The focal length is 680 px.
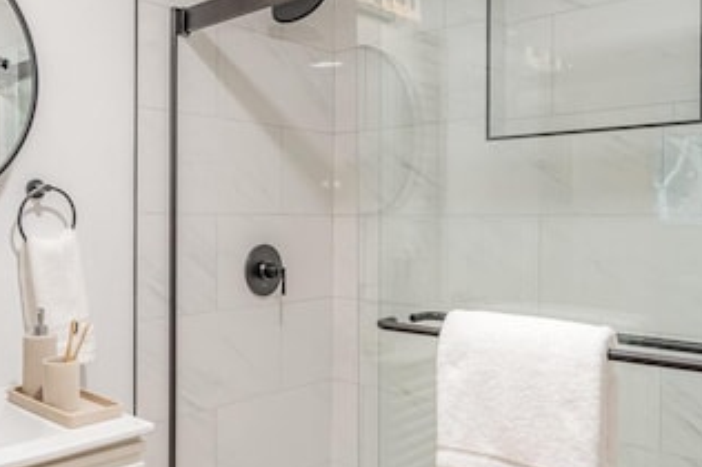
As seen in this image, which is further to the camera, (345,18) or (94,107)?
(345,18)

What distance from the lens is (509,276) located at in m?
1.43

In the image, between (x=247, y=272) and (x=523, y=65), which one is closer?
(x=523, y=65)

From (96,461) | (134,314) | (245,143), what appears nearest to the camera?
(96,461)

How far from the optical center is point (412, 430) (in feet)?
4.96

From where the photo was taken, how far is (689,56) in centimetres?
133

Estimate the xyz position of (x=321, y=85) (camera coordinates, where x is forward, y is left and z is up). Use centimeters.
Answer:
(238, 12, 52)

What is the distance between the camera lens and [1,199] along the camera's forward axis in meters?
1.45

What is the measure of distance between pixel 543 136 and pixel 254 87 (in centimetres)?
100

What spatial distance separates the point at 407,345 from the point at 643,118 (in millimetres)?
639

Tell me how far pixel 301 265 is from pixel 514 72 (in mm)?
1087

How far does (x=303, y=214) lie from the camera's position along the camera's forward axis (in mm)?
2333

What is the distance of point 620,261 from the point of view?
137 centimetres

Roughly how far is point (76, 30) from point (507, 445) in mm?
1350

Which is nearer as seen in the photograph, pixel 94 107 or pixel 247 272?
pixel 94 107

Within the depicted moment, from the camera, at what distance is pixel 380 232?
157 centimetres

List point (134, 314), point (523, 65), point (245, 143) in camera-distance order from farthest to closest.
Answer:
point (245, 143), point (134, 314), point (523, 65)

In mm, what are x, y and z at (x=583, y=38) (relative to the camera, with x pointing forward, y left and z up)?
(1419, -434, 378)

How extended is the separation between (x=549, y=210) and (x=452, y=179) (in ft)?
0.65

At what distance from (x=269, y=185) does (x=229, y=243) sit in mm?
254

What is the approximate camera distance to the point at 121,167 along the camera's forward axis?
174cm

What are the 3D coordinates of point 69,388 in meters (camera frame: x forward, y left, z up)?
(1.31, 0.57, -0.32)

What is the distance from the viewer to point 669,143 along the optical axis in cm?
134
